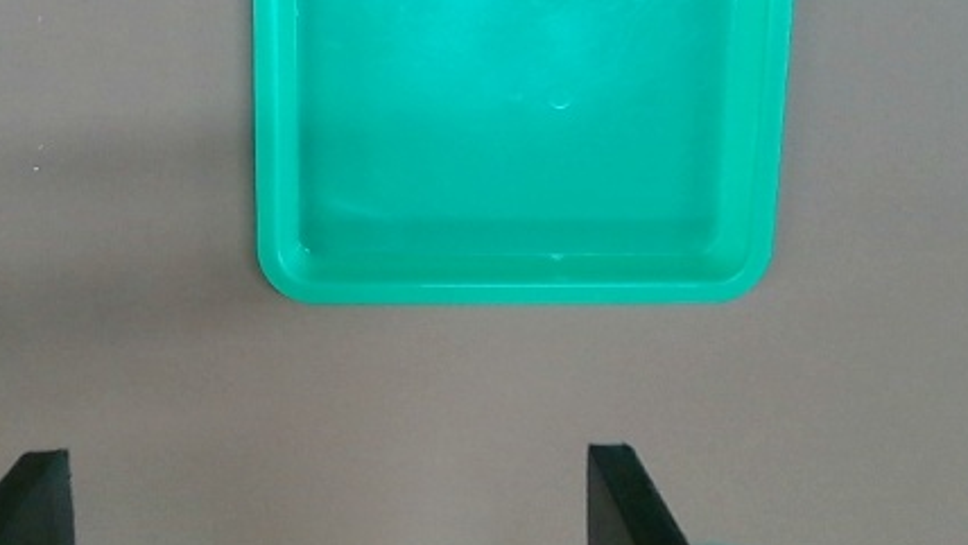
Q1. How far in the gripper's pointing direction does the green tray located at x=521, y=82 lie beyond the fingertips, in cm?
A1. Around 41.4 cm.

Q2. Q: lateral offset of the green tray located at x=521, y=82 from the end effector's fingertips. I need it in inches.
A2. 4.0 in right.

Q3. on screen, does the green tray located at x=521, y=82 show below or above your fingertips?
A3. Above.

